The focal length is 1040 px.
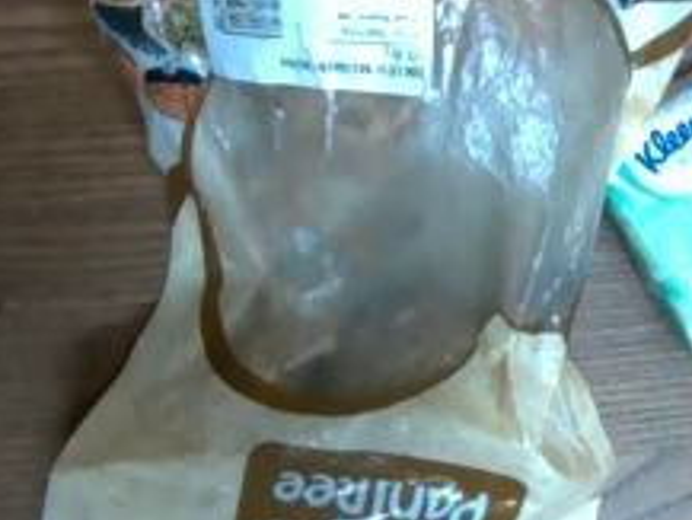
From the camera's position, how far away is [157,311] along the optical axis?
0.971 feet

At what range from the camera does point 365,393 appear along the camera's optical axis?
25.7 centimetres

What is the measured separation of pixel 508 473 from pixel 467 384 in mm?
26

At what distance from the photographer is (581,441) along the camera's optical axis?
281 millimetres

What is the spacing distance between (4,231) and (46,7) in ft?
0.191

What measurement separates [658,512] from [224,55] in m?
0.192

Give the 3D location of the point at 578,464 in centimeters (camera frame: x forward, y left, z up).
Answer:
(27.6, -6.3, -5.6)

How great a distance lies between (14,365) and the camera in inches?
11.91

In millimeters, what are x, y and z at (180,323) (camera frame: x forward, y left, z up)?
(291, 41, -17)

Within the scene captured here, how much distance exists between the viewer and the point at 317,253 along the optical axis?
0.832 feet

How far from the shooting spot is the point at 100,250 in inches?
11.57

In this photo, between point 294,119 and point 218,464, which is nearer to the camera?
point 294,119

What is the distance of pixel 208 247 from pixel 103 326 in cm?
4.9

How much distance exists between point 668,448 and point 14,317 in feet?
0.616

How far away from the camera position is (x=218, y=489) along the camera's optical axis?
0.266 metres

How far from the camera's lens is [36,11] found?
0.910ft

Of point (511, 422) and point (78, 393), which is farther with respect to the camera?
point (78, 393)

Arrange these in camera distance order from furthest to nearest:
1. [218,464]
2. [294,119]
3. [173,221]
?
[173,221]
[218,464]
[294,119]

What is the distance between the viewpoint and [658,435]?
1.010 feet

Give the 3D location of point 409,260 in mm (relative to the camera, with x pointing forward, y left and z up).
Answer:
(251, -16, 0)

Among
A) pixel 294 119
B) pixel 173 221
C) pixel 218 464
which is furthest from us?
pixel 173 221

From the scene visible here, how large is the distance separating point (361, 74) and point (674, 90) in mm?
100

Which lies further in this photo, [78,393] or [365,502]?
[78,393]
